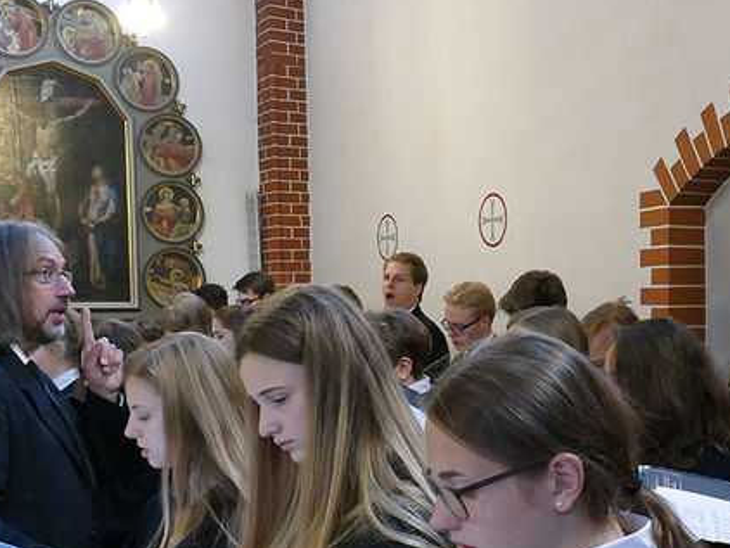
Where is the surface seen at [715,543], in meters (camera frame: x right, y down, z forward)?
(0.66, 0.51, 2.30)

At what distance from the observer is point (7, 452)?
294 centimetres

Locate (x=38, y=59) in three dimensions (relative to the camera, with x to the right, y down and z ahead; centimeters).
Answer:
(-237, -156, 985)

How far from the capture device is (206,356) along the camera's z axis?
9.34 feet

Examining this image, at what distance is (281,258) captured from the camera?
10186mm

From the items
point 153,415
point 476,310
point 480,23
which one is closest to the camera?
point 153,415

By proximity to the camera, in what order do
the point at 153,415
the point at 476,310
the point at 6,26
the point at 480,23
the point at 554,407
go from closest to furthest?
the point at 554,407, the point at 153,415, the point at 476,310, the point at 480,23, the point at 6,26

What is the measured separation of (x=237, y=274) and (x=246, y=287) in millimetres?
2733

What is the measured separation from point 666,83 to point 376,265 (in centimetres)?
356

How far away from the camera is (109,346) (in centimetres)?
469

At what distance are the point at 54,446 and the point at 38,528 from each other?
19cm

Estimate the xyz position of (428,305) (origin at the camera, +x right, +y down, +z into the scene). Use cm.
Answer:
(43, 21, 861)

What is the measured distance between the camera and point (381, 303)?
9.30 m

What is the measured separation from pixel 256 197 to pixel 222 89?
891 millimetres

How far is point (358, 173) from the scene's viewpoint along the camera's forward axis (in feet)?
31.4

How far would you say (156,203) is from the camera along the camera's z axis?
33.4ft

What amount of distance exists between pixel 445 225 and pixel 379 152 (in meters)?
1.09

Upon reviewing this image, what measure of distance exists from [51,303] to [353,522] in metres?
1.35

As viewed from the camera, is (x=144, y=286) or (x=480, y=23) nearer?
(x=480, y=23)

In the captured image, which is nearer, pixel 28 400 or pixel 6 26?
pixel 28 400

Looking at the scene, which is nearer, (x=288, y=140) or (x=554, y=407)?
(x=554, y=407)

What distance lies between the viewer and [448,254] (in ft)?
27.4

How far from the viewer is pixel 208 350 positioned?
2.87 metres
